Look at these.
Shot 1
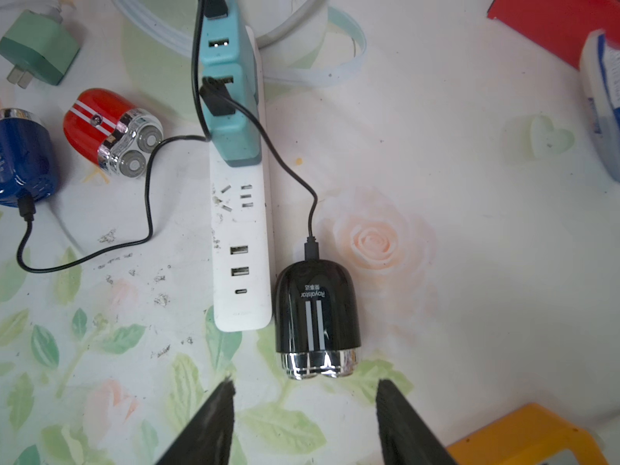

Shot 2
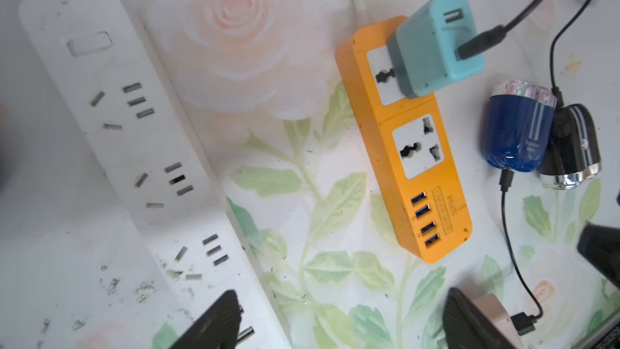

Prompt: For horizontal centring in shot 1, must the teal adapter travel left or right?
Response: right

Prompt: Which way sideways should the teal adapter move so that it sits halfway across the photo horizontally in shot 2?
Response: left

